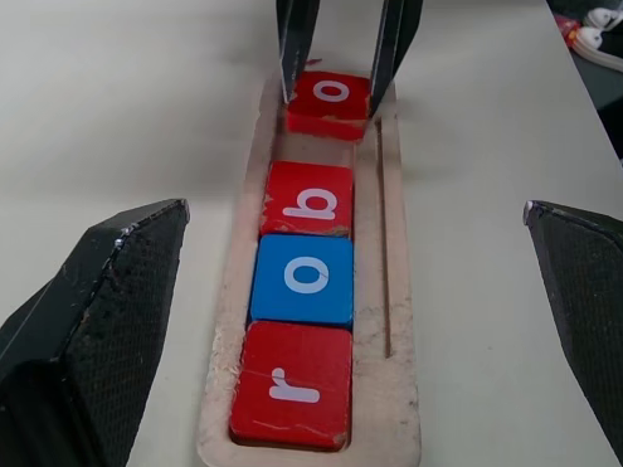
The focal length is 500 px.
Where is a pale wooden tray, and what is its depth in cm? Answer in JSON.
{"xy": [383, 450], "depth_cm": 13.0}
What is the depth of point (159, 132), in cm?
21.3
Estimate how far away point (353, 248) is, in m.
0.167
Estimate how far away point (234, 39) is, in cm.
26.0
